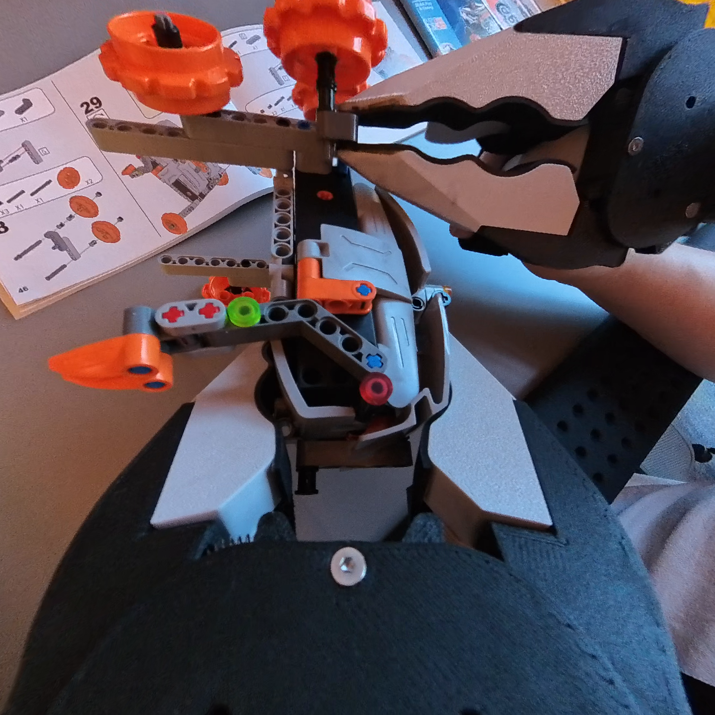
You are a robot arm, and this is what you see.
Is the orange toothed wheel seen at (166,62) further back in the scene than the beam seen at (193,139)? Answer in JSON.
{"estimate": false}
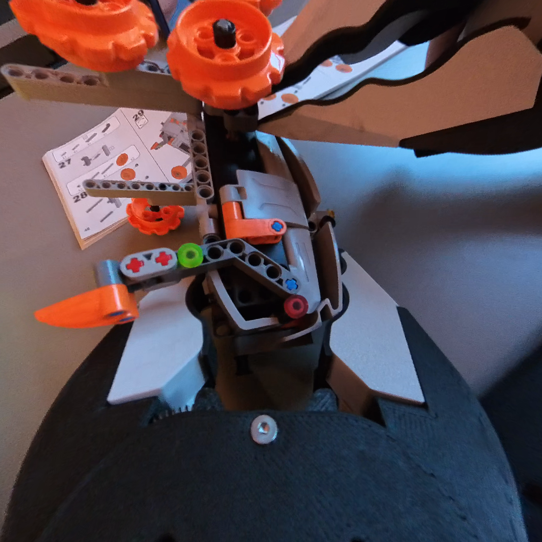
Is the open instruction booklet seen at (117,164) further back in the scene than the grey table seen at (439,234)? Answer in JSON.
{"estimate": true}
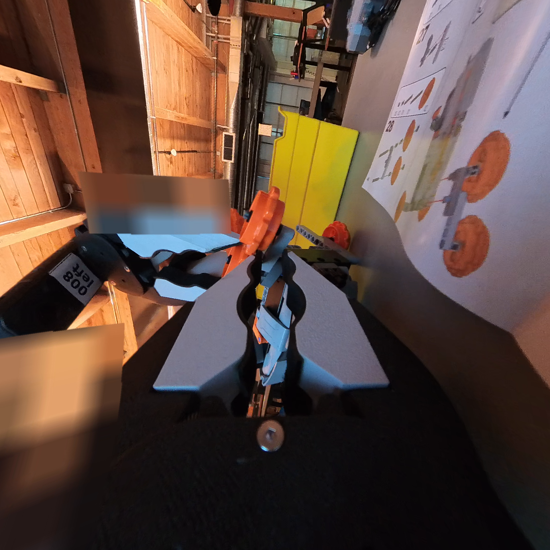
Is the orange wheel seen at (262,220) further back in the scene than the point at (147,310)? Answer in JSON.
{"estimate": false}
